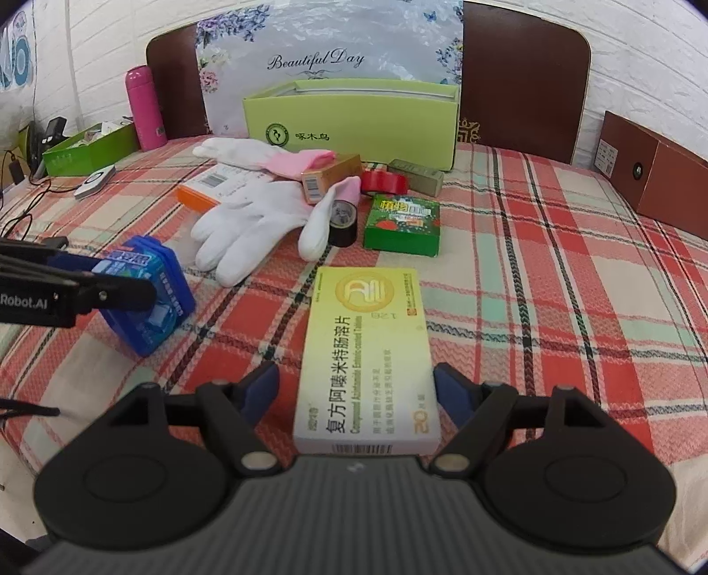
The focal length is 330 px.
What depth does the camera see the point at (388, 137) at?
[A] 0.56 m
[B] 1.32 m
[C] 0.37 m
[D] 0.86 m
[C] 0.37 m
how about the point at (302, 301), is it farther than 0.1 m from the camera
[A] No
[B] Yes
[B] Yes
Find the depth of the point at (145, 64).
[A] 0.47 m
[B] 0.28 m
[A] 0.47 m
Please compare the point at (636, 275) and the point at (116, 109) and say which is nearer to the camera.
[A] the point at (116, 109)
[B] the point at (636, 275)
[B] the point at (636, 275)
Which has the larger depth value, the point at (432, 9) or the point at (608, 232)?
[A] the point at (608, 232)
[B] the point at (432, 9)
[B] the point at (432, 9)
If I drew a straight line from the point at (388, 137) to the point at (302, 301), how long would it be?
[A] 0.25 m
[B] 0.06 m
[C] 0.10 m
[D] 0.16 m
[A] 0.25 m
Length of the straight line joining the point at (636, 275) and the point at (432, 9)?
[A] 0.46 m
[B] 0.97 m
[A] 0.46 m
